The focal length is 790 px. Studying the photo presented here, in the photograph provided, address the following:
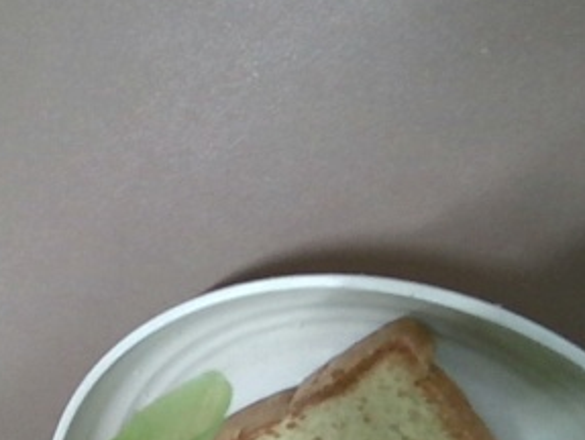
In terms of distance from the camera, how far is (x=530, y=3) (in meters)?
0.196

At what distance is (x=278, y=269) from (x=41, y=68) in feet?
0.299

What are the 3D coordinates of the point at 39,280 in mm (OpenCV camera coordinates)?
(-83, 19, 251)

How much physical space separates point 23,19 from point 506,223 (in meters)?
0.145

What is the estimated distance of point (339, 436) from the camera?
0.210 metres

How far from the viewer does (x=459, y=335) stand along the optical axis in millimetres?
203

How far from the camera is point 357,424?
208 millimetres

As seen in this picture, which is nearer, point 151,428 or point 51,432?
point 151,428

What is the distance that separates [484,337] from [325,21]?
88mm

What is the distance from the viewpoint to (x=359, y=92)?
0.210 m

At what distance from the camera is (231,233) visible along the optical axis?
22.9 cm

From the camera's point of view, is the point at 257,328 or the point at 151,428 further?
the point at 257,328

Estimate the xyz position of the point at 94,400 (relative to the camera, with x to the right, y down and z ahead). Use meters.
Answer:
(-0.061, 0.056, 0.235)

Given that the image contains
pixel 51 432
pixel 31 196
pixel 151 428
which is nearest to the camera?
pixel 151 428

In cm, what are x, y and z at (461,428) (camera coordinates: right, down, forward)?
(4.3, 5.4, 20.5)

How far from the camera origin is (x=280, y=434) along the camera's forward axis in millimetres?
215

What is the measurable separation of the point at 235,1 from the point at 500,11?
65 mm

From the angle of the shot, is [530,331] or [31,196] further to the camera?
[31,196]

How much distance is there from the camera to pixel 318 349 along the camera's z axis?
0.720ft

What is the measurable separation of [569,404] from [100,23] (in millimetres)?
159

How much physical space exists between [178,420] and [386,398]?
0.229ft

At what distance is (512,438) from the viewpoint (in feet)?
0.680

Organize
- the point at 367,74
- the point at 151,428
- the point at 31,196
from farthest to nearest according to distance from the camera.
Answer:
the point at 31,196, the point at 367,74, the point at 151,428
